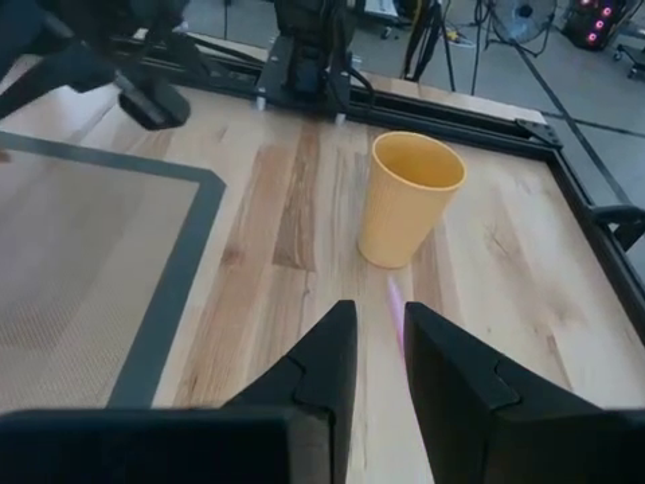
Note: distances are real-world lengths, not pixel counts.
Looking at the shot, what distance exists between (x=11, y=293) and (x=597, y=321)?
500 millimetres

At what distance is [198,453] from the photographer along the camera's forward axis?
0.036 metres

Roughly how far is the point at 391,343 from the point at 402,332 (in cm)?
1.6

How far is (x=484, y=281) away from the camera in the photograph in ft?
1.377

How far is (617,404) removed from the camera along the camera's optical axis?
1.131 feet

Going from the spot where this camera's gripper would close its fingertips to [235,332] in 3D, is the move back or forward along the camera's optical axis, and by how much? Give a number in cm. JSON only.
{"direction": "forward", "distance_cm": 22.6}

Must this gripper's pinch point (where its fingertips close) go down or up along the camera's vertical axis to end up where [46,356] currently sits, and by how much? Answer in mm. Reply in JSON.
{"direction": "down", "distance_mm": 58}

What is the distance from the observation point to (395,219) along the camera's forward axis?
1.197 ft

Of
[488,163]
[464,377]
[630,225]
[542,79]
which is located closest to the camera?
[464,377]

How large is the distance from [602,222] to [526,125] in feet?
0.694

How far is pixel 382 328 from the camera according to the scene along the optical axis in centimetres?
35.9

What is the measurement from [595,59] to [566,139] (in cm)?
197.5

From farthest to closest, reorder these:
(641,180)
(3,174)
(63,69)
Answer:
(641,180)
(3,174)
(63,69)

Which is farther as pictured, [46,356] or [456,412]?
[46,356]

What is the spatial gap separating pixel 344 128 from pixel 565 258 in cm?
31.4

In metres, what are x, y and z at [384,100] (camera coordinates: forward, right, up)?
(0.631, 0.091, 0.206)

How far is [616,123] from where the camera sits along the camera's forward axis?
9.946 ft

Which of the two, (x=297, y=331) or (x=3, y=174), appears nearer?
(x=297, y=331)

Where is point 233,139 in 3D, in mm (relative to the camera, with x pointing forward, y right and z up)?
(519, -105, 121)

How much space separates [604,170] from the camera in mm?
2510

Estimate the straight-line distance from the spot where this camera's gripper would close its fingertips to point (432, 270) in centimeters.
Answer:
32.3

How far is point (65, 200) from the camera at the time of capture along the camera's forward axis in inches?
15.82

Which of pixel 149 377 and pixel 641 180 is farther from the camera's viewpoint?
pixel 641 180

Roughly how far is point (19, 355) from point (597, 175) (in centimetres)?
283.8

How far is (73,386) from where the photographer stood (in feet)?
0.936

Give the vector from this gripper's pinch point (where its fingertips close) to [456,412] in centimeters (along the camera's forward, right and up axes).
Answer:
(-3.8, 0.7, -0.9)

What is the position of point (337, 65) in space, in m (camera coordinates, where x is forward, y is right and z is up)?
(0.583, 0.021, 0.236)
